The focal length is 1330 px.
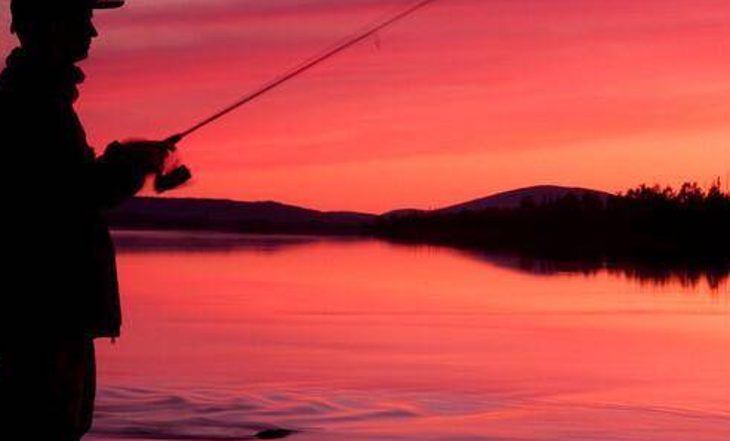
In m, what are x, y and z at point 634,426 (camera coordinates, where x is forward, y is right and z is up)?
(10.45, 2.13, -1.64)

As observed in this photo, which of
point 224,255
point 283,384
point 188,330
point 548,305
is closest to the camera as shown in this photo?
point 283,384

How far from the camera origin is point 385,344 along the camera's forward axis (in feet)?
62.7

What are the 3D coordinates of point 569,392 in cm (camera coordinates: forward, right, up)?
(1302, 200, -170)

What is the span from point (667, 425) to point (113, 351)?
8811 mm

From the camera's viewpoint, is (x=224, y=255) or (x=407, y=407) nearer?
(x=407, y=407)

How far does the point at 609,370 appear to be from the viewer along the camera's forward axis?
15253 mm

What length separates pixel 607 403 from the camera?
12112 millimetres

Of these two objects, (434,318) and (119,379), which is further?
(434,318)

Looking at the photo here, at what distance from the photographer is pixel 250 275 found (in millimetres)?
45130

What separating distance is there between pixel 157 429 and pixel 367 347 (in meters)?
8.66

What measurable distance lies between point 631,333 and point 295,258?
50.3 metres

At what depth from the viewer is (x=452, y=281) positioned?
138ft

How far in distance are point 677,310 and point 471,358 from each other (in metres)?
11.6

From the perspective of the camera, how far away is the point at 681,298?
3194 centimetres

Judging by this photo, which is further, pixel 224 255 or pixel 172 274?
pixel 224 255

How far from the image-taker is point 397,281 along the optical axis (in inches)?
1666

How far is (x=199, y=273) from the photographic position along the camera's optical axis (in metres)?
46.7

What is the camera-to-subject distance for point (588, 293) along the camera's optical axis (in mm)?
34322

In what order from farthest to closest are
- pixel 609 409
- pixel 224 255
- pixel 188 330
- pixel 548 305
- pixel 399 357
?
pixel 224 255
pixel 548 305
pixel 188 330
pixel 399 357
pixel 609 409

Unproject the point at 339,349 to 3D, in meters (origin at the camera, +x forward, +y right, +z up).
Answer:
(18.14, -0.32, -1.74)

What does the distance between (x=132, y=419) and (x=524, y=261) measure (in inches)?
2338

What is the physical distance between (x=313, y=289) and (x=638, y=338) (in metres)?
17.1
